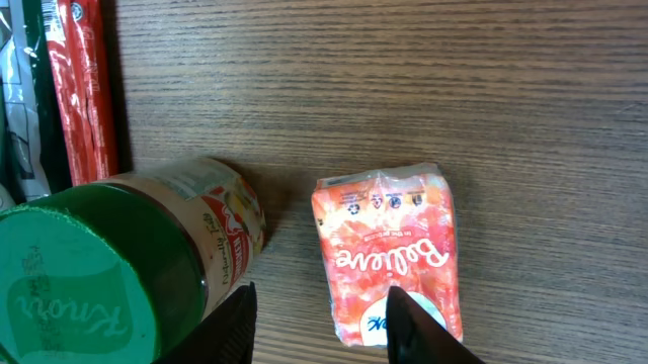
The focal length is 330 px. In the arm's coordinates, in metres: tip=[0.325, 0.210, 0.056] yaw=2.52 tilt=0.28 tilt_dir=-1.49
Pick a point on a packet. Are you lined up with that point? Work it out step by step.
Packet: at (383, 208)
Where the gripper would land: (338, 248)
Error right in the image ≈ 0.017 m
Error up in the image ≈ 0.018 m
Image right, in the arm's axes = (cos(yaw), sin(yaw)) = (cos(2.52), sin(2.52)) = (-0.813, 0.582)
Image up, in the arm's axes = (-sin(yaw), cos(yaw)) = (-0.582, -0.813)
Move = error right · image right + error up · image up = 0.017 · (-0.813, 0.582) + 0.018 · (-0.582, -0.813) = (-0.024, -0.005) m
New position = tip + move = (0.325, 0.210) + (-0.024, -0.005) = (0.301, 0.205) m
Length of the move = √((-0.024)² + (-0.005)²) = 0.025 m
Lined up (within 0.02 m)? 0.025 ≥ 0.02, so no
